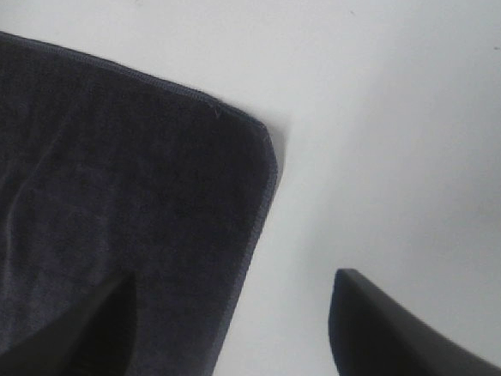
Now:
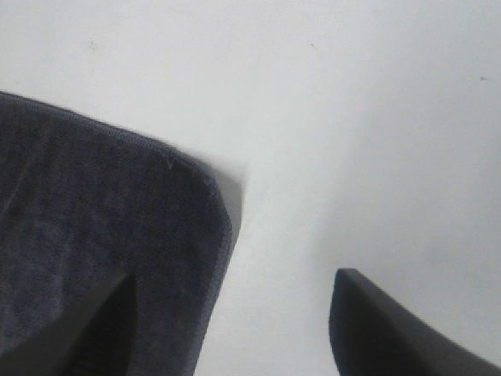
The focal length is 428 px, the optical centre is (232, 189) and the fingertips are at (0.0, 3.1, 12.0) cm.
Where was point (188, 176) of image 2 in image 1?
[235, 125]
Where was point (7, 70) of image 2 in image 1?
[45, 20]
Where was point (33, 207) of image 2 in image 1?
[75, 152]
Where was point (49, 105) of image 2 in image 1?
[91, 55]
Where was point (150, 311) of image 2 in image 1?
[197, 247]
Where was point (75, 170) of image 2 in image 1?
[121, 118]
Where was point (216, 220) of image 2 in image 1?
[261, 165]
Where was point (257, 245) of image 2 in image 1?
[300, 187]
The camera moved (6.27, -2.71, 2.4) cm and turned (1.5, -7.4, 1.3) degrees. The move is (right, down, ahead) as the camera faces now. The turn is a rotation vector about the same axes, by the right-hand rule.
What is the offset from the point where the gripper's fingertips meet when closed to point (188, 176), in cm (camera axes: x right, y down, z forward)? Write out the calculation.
Match in image 1: (235, 125)
Lens distortion: small
With the camera's turn undone = (235, 125) rotated by (-1.5, 7.4, -1.3) degrees = (289, 135)
Shift in x = 289 − 188 = 101 px
Pixels from centre = 289 − 232 = 57 px
Depth = (focal length × move right − pixels from centre × move ahead) ÷ shift = (428 × 6.27 − 57 × 2.4) ÷ 101 = (2683.56 − 136.8) ÷ 101 = 2546.76 ÷ 101 = 25.2 cm
Right of the camera = (x − centre x) × depth ÷ focal length = (188 − 232) × 25.2 ÷ 428 = -2.6 cm
Down from the camera = (y − centre y) × depth ÷ focal length = (176 − 189) × 25.2 ÷ 428 = -0.8 cm
From the fingertips = (right, down, depth) − fingertips = (-2.6, -0.8, 25.2) − (0.0, 3.1, 12.0) = (-2.6, -3.9, 13.2) cm
Would closing now pinch that exact spot? no
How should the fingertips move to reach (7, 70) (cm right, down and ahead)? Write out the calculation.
Match in image 1: (45, 20)
Lens distortion: small
With the camera's turn undone = (45, 20) rotated by (-1.5, 7.4, -1.3) degrees = (106, 44)
Shift in x = 106 − 7 = 99 px
Pixels from centre = 106 − 232 = -126 px
Depth = (focal length × move right − pixels from centre × move ahead) ÷ shift = (428 × 6.27 − (-126) × 2.4) ÷ 99 = (2683.56 − (-302.4)) ÷ 99 = 2985.96 ÷ 99 = 30.2 cm
Right of the camera ≈ -15.7 cm
Down from the camera ≈ -8.2 cm
From the fingertips = (right, down, depth) − fingertips = (-15.7, -8.2, 30.2) − (0.0, 3.1, 12.0) = (-15.7, -11.3, 18.2) cm
Would closing now pinch that exact spot? no
